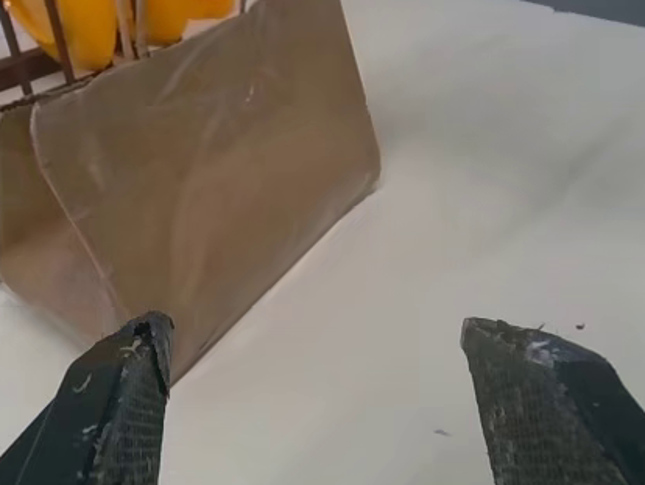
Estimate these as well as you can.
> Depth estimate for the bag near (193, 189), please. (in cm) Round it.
I'd say 27 cm.
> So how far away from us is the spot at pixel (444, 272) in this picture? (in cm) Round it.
Approximately 33 cm.
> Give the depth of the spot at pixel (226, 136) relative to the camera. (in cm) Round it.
Around 29 cm.
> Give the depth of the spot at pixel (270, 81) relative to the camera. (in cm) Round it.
Roughly 31 cm.
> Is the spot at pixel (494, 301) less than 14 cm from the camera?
No.
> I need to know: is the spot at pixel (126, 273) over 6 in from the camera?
Yes.
